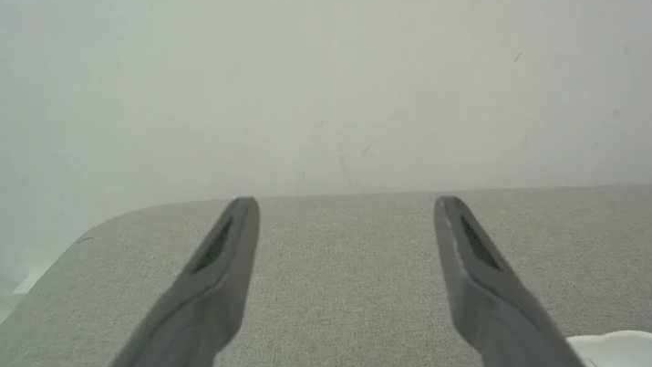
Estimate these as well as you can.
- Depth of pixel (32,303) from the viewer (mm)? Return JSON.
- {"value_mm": 415}
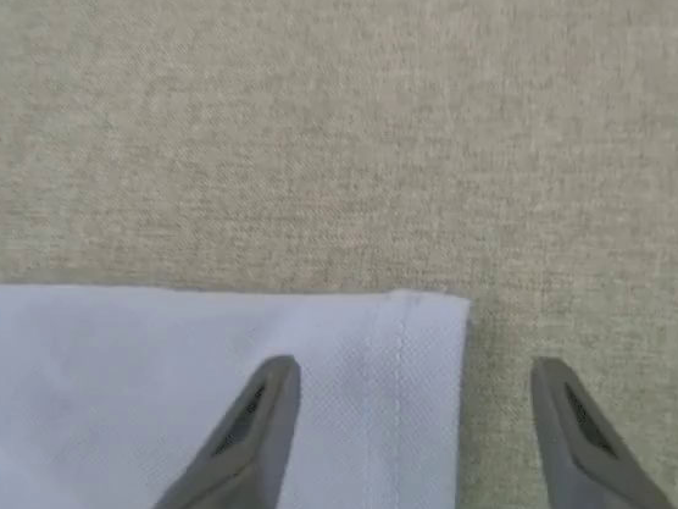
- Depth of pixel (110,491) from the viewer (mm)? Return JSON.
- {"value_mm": 147}
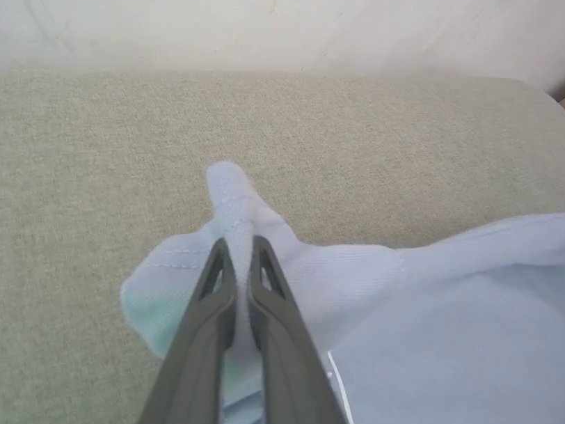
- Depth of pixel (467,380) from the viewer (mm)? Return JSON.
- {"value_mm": 236}
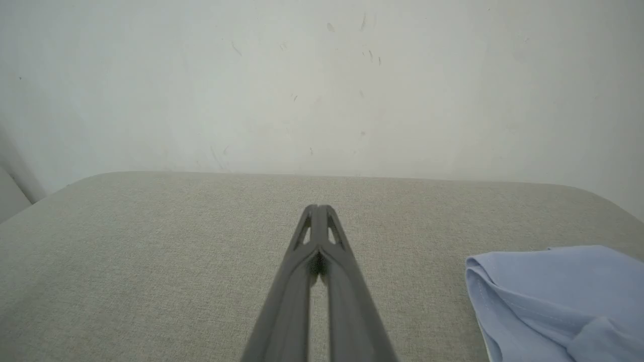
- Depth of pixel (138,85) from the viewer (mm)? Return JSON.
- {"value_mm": 586}
